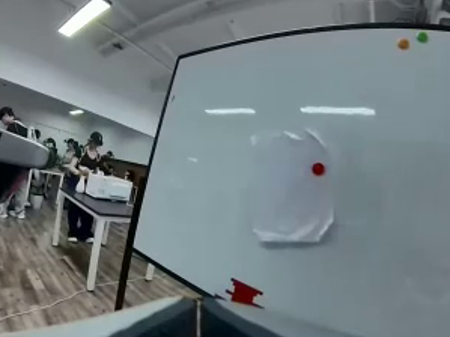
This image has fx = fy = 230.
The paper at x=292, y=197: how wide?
9.2 inches

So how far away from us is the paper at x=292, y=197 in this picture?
22.6 inches

